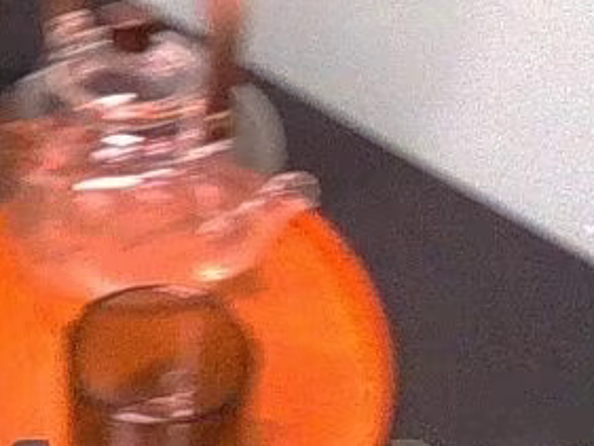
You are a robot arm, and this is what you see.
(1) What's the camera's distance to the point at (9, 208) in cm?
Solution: Approx. 37.0 cm
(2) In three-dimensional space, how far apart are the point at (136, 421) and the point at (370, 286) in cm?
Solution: Approx. 19.8 cm
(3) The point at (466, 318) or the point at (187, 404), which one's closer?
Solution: The point at (187, 404)
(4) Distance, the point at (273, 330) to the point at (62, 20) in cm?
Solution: Approx. 18.2 cm
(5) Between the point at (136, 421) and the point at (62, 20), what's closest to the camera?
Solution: The point at (136, 421)
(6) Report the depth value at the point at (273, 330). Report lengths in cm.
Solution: Approx. 38.2 cm
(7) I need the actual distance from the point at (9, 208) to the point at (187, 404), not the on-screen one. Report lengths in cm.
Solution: Approx. 12.4 cm
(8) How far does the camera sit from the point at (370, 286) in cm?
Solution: Approx. 42.7 cm
